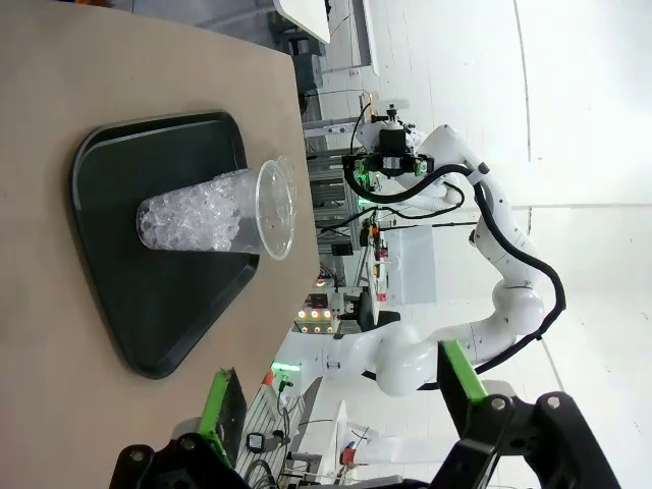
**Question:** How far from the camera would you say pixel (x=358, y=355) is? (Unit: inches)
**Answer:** 36 in

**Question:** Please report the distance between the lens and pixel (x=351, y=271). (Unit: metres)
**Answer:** 3.07 m

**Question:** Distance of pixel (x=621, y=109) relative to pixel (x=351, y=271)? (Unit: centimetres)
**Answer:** 357 cm

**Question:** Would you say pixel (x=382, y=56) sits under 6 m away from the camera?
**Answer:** yes

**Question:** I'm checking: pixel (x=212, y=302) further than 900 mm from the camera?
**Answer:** no

